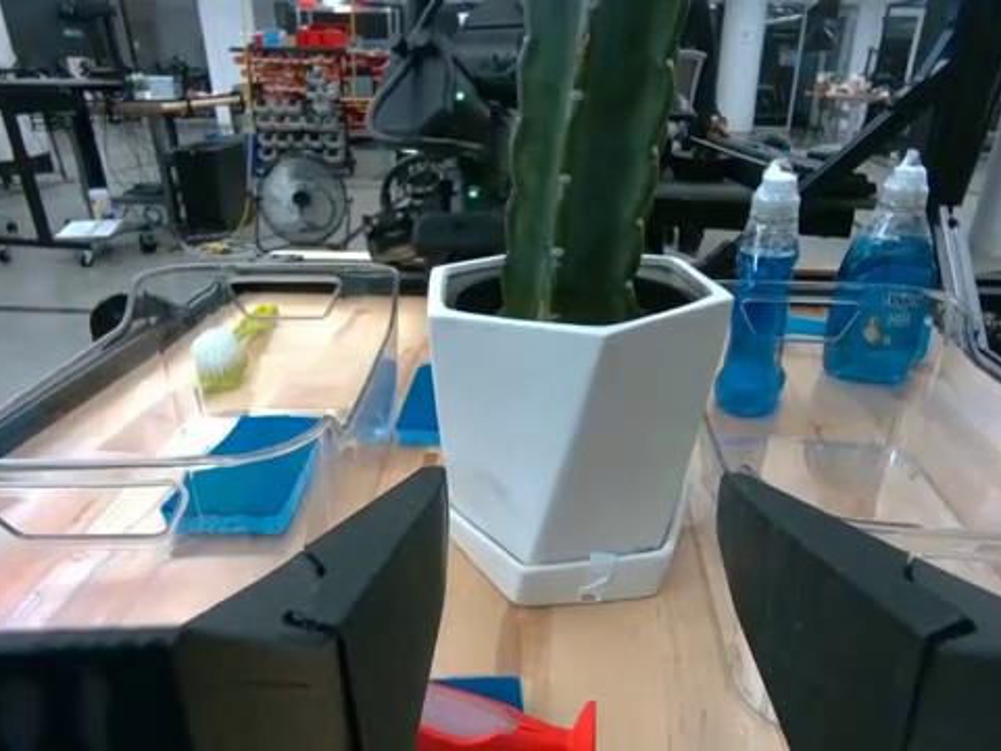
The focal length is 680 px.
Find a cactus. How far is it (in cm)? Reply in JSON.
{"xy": [599, 42], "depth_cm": 24.1}
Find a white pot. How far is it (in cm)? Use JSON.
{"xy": [568, 399], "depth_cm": 27.3}
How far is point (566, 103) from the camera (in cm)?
25.0
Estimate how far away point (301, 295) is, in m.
0.688
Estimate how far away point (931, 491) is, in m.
0.418
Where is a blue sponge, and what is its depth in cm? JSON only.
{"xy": [242, 497], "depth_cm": 35.2}
